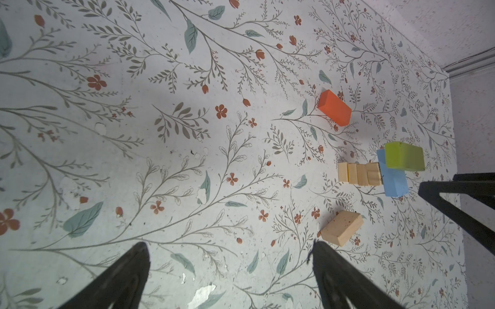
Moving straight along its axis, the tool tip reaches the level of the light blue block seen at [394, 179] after 123 mm.
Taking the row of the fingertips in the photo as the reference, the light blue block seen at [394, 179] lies above it.
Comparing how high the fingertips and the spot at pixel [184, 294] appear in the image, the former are higher.
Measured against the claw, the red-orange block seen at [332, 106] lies right.
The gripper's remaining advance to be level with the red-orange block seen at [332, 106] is 220 mm.
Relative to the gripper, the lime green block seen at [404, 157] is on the right.
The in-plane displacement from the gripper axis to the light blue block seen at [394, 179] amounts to 212 mm right and 43 mm down.
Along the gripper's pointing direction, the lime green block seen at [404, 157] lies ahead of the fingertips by 122 mm.
